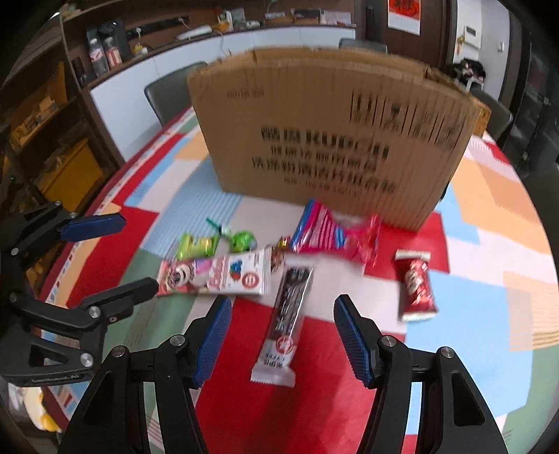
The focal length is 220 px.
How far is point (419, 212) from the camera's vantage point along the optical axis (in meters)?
0.171

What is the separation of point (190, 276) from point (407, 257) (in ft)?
0.636

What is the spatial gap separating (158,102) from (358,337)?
2.934 ft

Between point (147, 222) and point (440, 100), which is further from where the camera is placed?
point (147, 222)

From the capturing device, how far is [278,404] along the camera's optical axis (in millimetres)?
127

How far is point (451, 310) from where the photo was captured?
0.485 feet

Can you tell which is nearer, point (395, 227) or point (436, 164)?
point (436, 164)

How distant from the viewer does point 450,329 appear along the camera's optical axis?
0.456 ft

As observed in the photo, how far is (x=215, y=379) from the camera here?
0.140 m

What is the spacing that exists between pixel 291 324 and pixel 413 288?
103mm

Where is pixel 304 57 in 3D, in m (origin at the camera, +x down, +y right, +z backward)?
(-0.225, 0.026, -0.192)

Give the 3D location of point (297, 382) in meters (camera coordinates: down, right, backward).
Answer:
(0.106, 0.011, -0.136)

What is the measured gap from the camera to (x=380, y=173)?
15.5 centimetres

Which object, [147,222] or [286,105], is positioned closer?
[286,105]

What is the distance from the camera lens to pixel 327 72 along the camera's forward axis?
0.102 m

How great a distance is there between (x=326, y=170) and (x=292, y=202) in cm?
6.1

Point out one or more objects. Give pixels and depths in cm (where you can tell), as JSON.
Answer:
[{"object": "black-and-white bar", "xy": [284, 321], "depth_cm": 15.1}, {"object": "patchwork tablecloth", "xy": [489, 244]}]

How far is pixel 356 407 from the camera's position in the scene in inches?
4.70
